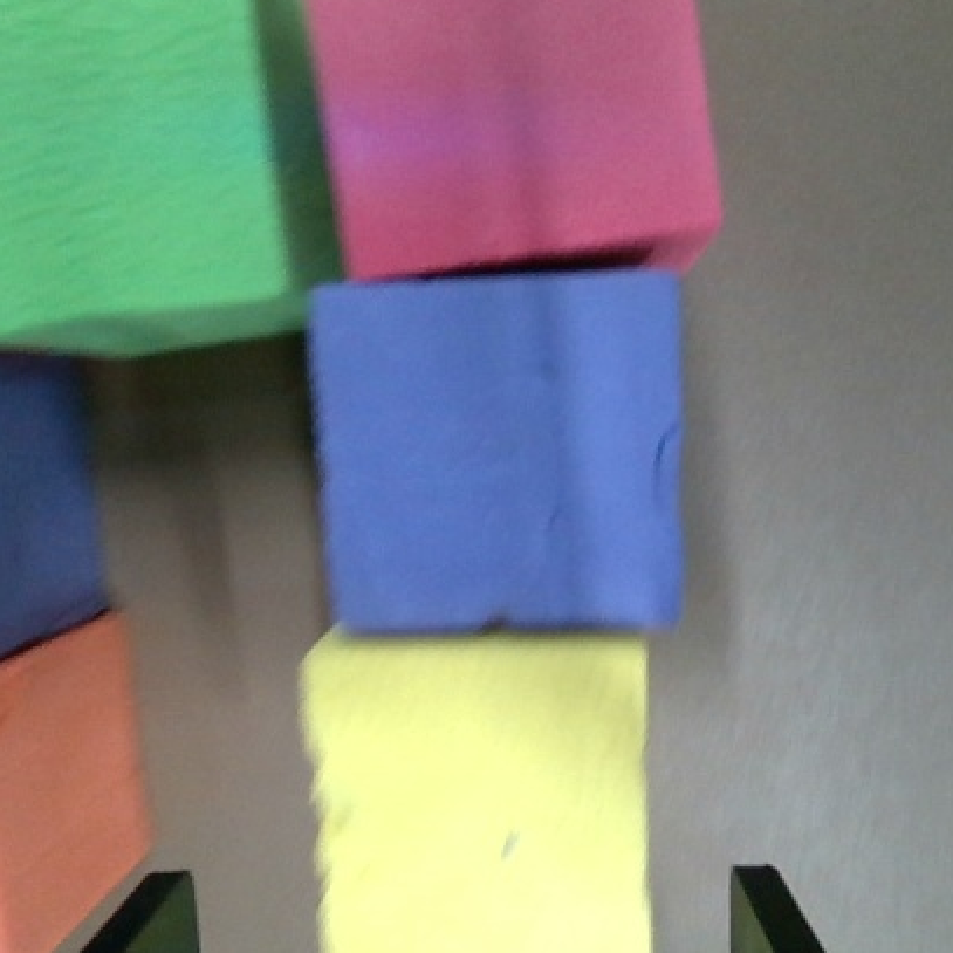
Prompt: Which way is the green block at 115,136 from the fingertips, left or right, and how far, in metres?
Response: Looks like 0.056 metres left.

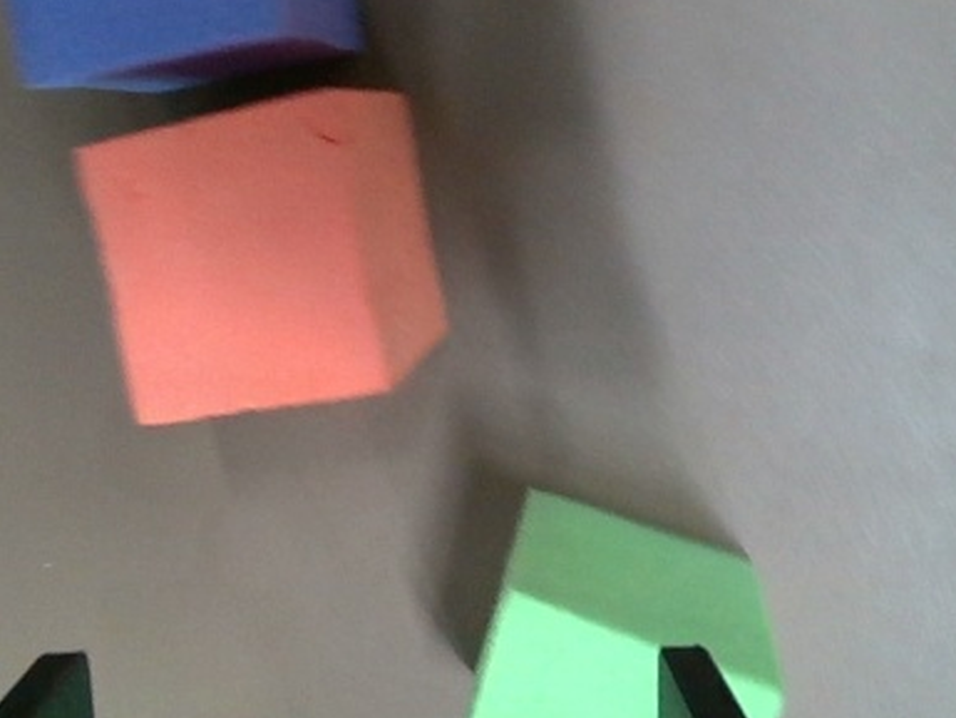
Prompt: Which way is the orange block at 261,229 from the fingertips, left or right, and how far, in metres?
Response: Looks like 0.025 metres left.

